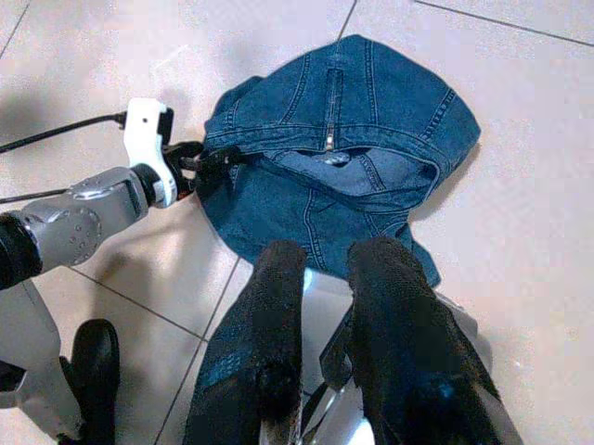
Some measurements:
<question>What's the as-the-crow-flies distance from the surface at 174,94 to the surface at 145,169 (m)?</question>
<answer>about 0.230m</answer>
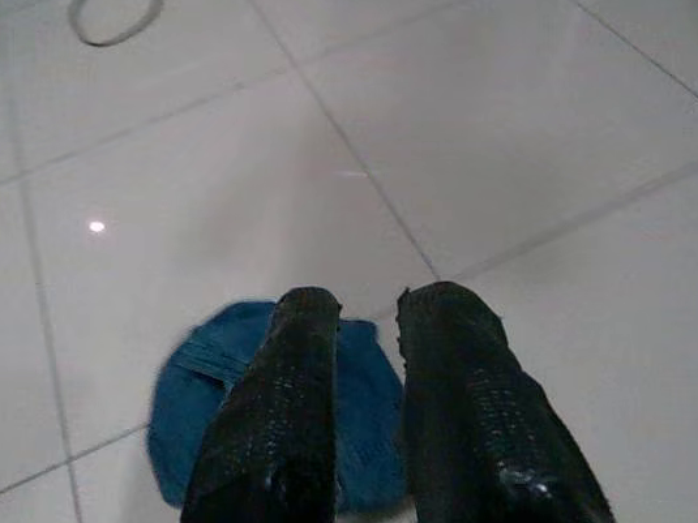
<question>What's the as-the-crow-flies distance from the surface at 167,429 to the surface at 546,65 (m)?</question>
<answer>about 0.922m</answer>
